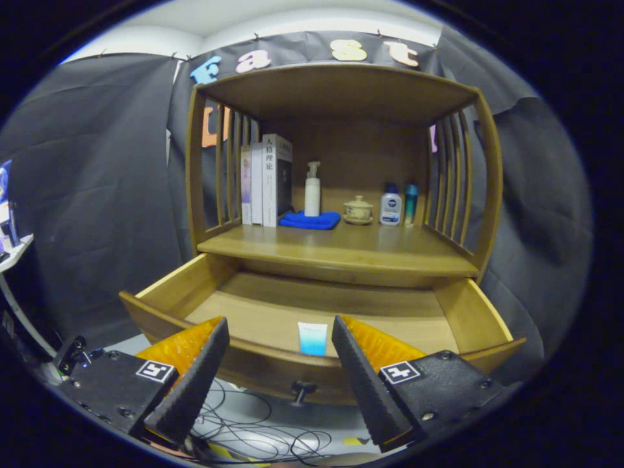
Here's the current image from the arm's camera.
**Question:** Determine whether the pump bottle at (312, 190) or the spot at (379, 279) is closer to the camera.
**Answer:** The spot at (379, 279)

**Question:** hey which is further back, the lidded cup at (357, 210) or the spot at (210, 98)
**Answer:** The lidded cup at (357, 210)

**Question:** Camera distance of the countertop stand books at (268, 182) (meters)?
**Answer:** 0.491 metres

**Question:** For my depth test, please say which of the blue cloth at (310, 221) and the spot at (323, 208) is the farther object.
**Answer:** The spot at (323, 208)

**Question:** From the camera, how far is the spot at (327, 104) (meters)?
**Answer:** 0.453 metres

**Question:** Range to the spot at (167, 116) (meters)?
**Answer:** 0.846 metres

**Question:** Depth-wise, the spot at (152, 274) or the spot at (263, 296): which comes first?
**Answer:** The spot at (263, 296)

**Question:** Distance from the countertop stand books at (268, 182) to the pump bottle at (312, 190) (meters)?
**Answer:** 0.152 metres

